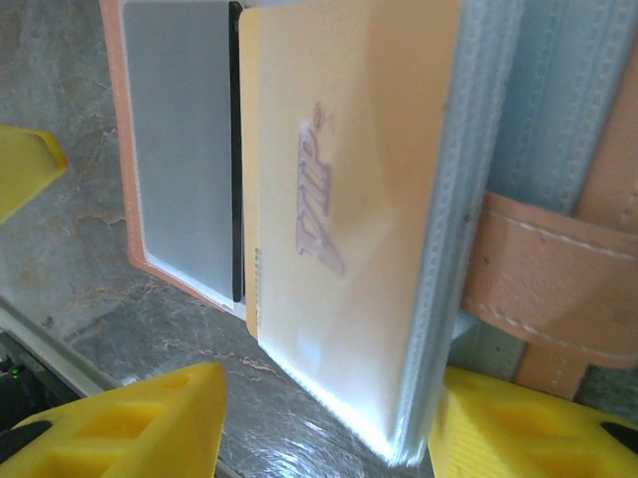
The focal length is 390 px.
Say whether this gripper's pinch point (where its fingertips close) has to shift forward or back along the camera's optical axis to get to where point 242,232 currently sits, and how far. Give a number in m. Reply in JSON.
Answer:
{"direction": "forward", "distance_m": 0.023}

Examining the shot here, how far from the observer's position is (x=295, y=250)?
92 mm

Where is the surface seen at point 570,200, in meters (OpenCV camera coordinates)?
(0.042, -0.006, 0.066)

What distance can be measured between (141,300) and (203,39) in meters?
0.13

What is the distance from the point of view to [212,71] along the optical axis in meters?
0.10

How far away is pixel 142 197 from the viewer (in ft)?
0.47

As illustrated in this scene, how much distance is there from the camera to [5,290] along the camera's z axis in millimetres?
361

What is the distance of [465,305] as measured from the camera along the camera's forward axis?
0.07 meters

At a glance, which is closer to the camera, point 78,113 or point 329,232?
point 329,232

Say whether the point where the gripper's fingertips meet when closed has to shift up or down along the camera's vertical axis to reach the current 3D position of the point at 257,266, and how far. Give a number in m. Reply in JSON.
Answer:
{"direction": "up", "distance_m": 0.027}

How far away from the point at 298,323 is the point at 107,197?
0.13 m

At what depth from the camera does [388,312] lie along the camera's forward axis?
0.246 feet

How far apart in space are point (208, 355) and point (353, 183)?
0.395ft

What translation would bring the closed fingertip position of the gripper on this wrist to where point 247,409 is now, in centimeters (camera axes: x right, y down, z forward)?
(-3.1, 3.5, 6.4)

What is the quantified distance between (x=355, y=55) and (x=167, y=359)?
0.17m

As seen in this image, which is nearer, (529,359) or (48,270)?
(529,359)

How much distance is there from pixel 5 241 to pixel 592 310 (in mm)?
395

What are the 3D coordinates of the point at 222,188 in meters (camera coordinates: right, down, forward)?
(-0.030, -0.014, 0.115)

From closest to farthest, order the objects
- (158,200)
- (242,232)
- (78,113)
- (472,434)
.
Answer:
(472,434)
(242,232)
(158,200)
(78,113)

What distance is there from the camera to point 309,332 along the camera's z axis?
95mm

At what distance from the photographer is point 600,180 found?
0.06 meters

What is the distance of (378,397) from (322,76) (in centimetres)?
6.6

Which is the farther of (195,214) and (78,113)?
(78,113)

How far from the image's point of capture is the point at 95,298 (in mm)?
227

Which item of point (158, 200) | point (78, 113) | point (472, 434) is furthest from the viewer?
point (78, 113)

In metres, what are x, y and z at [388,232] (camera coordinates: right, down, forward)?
(0.012, -0.001, 0.071)

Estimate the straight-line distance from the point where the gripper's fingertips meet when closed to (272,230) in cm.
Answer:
3.9
